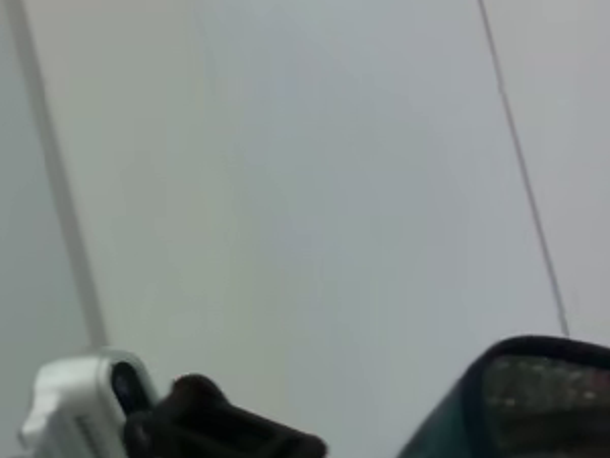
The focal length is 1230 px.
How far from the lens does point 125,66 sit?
1.312 m

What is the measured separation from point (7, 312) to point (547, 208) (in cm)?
87.3

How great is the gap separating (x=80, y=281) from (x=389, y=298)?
663mm

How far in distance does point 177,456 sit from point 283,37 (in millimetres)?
740

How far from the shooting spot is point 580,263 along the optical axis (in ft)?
2.581

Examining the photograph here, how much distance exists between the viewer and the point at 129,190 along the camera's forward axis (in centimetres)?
136.5

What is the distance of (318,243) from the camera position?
1.040 metres

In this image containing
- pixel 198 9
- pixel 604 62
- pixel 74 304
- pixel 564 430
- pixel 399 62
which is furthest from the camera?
pixel 74 304

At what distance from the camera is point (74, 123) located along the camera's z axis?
1.474m

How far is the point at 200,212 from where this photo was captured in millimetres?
1223

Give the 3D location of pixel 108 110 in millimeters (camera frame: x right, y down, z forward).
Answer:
(-219, -132, 1373)

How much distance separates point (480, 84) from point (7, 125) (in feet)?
2.797

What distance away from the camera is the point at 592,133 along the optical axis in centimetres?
76.0

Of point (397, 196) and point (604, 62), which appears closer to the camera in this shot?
point (604, 62)

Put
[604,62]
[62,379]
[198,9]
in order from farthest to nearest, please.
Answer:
[198,9] → [604,62] → [62,379]

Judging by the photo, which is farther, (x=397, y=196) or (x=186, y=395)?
(x=397, y=196)

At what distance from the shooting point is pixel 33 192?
5.018ft

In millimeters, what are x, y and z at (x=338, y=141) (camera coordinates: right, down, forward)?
(26, -69, 988)

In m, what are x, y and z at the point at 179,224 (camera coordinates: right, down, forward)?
(-0.129, -0.005, 1.272)

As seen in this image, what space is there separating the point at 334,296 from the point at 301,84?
0.580ft

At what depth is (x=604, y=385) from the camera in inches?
12.05

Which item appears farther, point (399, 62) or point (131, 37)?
point (131, 37)

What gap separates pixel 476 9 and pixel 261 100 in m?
0.295
